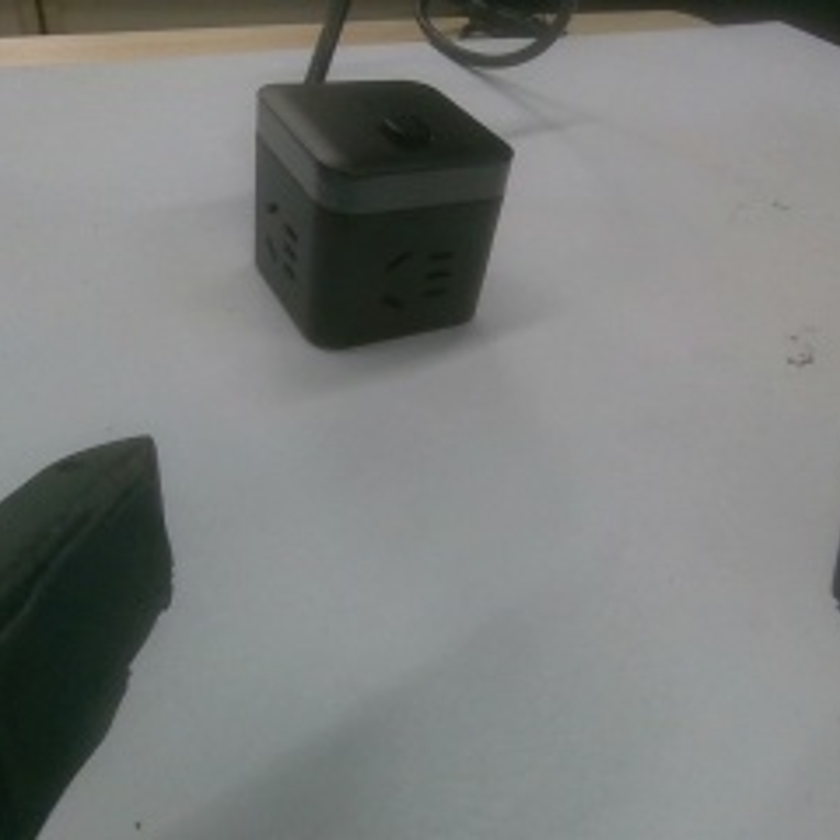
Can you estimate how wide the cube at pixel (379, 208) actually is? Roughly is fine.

About 7 centimeters.

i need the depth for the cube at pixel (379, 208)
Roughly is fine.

Approximately 20 centimeters.

